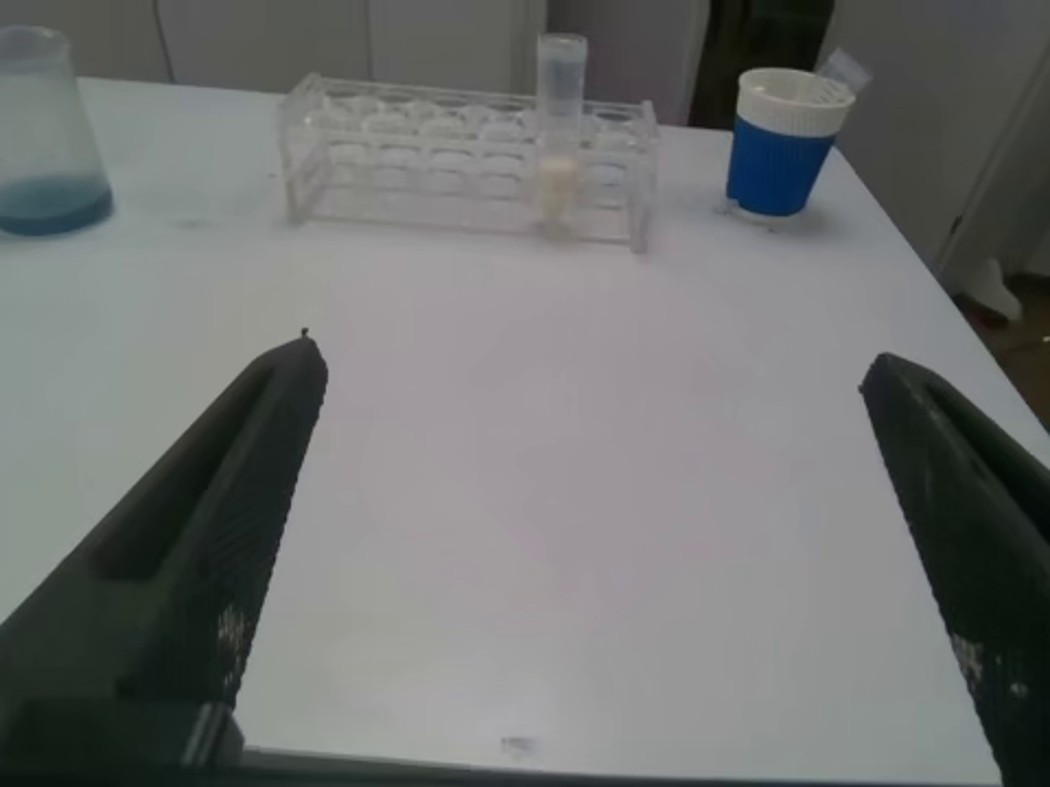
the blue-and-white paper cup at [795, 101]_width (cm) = 6.2
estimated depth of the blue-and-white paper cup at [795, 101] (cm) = 45.5
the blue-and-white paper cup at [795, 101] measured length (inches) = 4.0
